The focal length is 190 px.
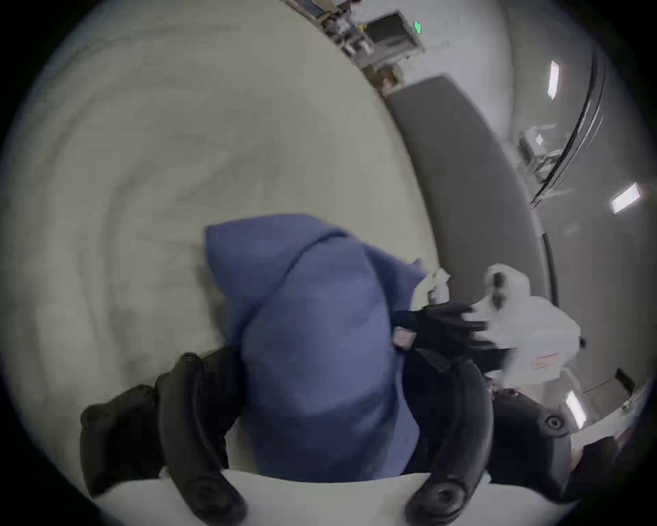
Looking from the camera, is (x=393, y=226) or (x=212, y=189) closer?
(x=212, y=189)

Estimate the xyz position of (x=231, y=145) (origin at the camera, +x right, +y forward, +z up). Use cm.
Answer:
(-7.6, 12.2, 9.3)

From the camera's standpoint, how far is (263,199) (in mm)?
140

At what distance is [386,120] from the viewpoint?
2.284 ft

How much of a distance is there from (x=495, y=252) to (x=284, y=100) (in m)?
0.83

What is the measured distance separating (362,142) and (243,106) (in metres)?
0.28

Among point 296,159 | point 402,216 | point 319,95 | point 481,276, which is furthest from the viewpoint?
point 481,276

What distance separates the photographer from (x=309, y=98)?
9.08 inches

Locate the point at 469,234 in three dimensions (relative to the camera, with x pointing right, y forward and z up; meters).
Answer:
(0.581, 0.663, 0.121)

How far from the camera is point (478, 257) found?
0.64 meters

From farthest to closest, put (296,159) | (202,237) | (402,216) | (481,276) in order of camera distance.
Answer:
(481,276), (402,216), (296,159), (202,237)

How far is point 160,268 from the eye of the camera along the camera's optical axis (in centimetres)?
7.7

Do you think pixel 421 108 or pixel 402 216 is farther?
pixel 421 108

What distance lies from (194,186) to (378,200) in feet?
0.99

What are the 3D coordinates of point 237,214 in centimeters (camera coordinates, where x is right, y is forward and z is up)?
(-6.2, 12.0, 3.4)

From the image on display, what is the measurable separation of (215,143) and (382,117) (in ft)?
2.76

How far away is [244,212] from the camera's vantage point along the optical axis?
4.89 inches

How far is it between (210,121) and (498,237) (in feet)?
2.96

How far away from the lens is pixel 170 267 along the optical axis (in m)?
0.08

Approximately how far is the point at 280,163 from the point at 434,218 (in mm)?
794

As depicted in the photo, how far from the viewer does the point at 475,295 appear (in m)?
0.63

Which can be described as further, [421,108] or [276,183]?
[421,108]

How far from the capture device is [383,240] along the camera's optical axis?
11.98 inches
